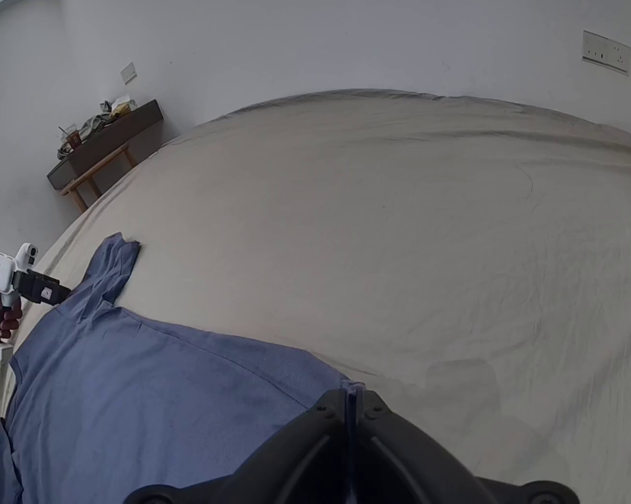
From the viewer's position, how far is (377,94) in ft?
2.727

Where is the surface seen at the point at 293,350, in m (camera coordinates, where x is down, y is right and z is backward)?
(0.081, -0.020, -0.220)

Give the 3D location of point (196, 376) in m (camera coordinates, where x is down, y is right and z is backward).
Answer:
(0.109, -0.111, -0.221)

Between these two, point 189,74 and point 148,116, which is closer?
point 189,74

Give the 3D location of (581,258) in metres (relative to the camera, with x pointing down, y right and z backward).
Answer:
(-0.001, 0.280, -0.201)

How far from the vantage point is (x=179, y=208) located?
51.3 centimetres

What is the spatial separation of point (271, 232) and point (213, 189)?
0.798 feet

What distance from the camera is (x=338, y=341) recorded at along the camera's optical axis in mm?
218

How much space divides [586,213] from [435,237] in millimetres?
231

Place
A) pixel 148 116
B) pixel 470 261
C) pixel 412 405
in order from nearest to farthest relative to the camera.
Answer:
pixel 412 405
pixel 470 261
pixel 148 116

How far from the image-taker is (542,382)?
14.0 centimetres

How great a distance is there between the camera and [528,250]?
0.755 feet

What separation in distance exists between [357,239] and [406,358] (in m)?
0.150

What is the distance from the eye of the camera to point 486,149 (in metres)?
0.405

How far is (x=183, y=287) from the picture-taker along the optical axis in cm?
32.3

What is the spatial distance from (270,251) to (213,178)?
1.134 feet

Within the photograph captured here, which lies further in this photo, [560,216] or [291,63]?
[291,63]

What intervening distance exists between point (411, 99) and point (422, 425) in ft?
2.766

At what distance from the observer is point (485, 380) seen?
0.520ft

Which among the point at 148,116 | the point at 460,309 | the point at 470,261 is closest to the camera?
the point at 460,309

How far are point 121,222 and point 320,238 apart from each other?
1.833 ft

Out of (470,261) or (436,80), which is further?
(436,80)

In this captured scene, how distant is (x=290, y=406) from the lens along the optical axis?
0.602 feet
